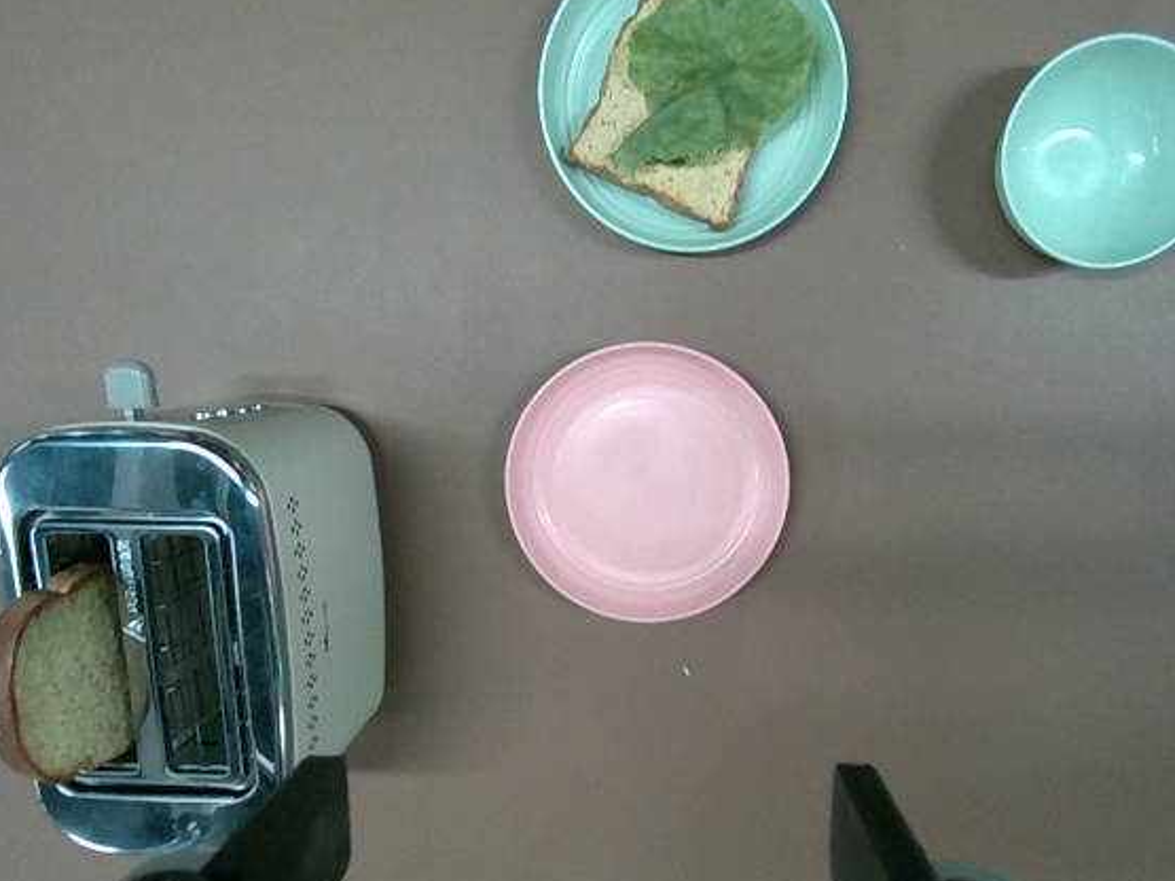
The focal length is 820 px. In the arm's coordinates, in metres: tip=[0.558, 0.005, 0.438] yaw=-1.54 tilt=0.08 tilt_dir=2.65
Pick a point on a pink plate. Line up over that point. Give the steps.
Pink plate: at (648, 458)
Spot straight below the gripper: (653, 491)
Gap right in the picture ≈ -0.003 m
Gap up in the picture ≈ 0.024 m
Picture right, in the arm's axes = (cos(yaw), sin(yaw)) = (cos(-1.54), sin(-1.54)) = (0.031, -1.000)
Picture up, in the arm's axes = (-sin(yaw), cos(yaw)) = (1.000, 0.031)
Move = gap right × picture right + gap up × picture up = -0.003 × (0.031, -1.000) + 0.024 × (1.000, 0.031) = (0.024, 0.004) m
New position = tip + move = (0.558, 0.005) + (0.024, 0.004) = (0.582, 0.009) m
Length of the move = √(0.024² + 0.004²) = 0.024 m
Lined up to begin with (within 0.02 m)? 0.024 ≥ 0.02, so no
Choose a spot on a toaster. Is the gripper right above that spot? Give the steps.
Toaster: at (229, 515)
Spot straight below the gripper: (653, 491)
Gap right in the picture ≈ -0.219 m
Gap up in the picture ≈ 0.015 m (measured parallel to the ground, though from here the point appears below the landing spot)
Picture right, in the arm's axes = (cos(yaw), sin(yaw)) = (cos(-1.54), sin(-1.54)) = (0.031, -1.000)
Picture up, in the arm's axes = (-sin(yaw), cos(yaw)) = (1.000, 0.031)
Move = gap right × picture right + gap up × picture up = -0.219 × (0.031, -1.000) + 0.015 × (1.000, 0.031) = (0.008, 0.219) m
New position = tip + move = (0.558, 0.005) + (0.008, 0.219) = (0.566, 0.224) m
Length of the move = √(0.008² + 0.219²) = 0.219 m
Lined up (within 0.02 m)? 0.219 ≥ 0.02, so no
